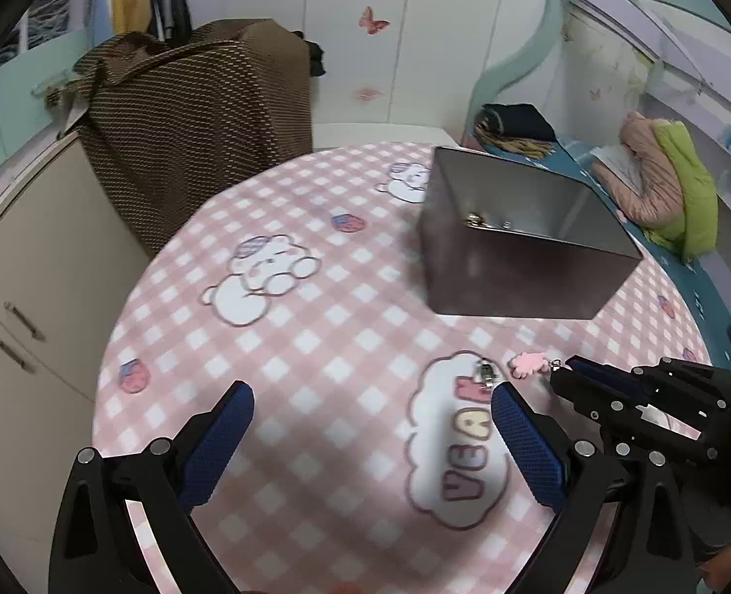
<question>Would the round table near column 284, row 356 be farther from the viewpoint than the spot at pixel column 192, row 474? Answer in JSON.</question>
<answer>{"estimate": true}</answer>
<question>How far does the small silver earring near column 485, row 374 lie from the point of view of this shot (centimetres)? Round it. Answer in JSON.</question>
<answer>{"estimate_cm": 16}</answer>
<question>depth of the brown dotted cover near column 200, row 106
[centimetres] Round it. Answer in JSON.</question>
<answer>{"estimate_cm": 43}</answer>
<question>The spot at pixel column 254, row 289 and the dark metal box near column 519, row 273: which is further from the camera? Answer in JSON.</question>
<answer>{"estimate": "spot at pixel column 254, row 289"}</answer>
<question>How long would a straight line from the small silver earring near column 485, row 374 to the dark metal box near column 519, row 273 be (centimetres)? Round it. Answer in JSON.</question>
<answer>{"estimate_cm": 6}</answer>
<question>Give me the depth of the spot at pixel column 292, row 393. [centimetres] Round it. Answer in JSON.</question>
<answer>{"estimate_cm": 14}</answer>
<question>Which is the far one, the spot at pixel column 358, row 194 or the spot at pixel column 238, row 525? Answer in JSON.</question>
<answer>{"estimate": "spot at pixel column 358, row 194"}</answer>
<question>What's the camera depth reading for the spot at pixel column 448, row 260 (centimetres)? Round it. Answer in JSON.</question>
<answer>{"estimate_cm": 15}</answer>
